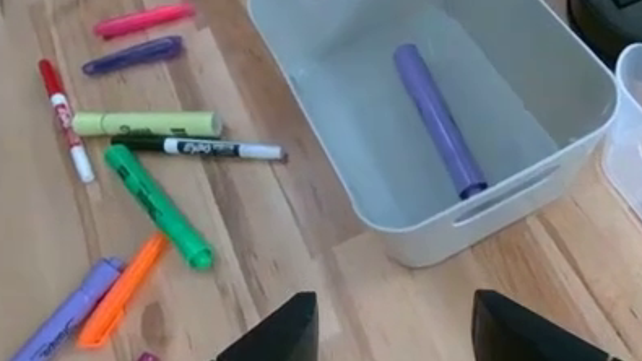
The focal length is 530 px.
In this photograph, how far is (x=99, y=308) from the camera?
1.110 feet

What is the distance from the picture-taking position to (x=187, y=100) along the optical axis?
16.45 inches

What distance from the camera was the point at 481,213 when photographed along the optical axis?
26.2 cm

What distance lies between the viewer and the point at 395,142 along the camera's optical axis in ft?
1.144

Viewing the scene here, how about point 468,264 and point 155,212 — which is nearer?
point 468,264

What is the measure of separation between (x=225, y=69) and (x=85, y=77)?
12.8 centimetres

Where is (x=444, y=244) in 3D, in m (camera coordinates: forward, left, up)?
(0.280, -0.067, -0.035)

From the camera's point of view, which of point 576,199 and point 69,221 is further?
point 69,221

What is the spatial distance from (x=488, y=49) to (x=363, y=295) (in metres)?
0.181

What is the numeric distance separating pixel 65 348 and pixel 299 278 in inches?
6.37

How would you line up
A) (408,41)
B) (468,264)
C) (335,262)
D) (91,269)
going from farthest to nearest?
(408,41) > (91,269) > (335,262) > (468,264)

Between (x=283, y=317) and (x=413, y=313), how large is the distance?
0.730 ft

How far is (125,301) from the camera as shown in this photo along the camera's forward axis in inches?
13.45

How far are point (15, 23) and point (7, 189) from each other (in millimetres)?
183

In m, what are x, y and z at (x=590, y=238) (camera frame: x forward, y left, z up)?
(0.291, -0.155, -0.033)

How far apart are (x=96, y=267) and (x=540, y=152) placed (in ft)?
0.958

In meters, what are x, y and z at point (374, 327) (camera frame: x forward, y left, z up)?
(0.299, -0.031, -0.086)

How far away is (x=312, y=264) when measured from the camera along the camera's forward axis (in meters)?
0.328

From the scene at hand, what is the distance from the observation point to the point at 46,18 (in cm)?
50.8

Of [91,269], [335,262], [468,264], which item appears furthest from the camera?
[91,269]

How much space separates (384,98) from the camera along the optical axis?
36.6 centimetres

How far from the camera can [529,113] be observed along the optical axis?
0.330 m

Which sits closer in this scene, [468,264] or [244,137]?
[468,264]
